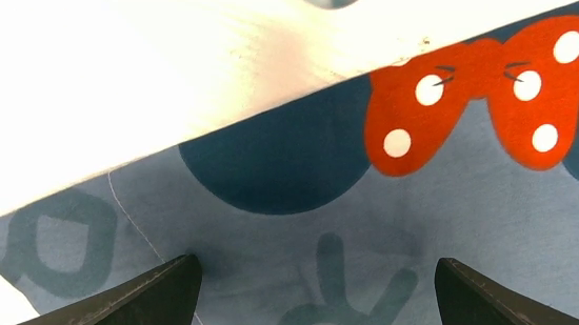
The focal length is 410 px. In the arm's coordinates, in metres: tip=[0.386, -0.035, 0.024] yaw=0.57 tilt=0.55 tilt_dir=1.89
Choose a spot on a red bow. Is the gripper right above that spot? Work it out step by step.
Red bow: pixel (530, 76)
Going straight down, the gripper lands at: (316, 261)
Gap right in the image ≈ 0.071 m
Gap up in the image ≈ 0.066 m
Image right, in the arm's axes = (cos(yaw), sin(yaw)) = (cos(0.57), sin(0.57)) = (0.842, 0.540)
Image up, in the arm's axes = (-sin(yaw), cos(yaw)) = (-0.540, 0.842)
Move = gap right * image right + gap up * image up = 0.071 * (0.842, 0.540) + 0.066 * (-0.540, 0.842) = (0.024, 0.094) m
Goal = tip + move = (0.386, -0.035) + (0.024, 0.094) = (0.410, 0.059) m
Distance to move = sqrt(0.024^2 + 0.094^2) = 0.097 m
Lined up (within 0.02 m)? 0.097 >= 0.02, so no
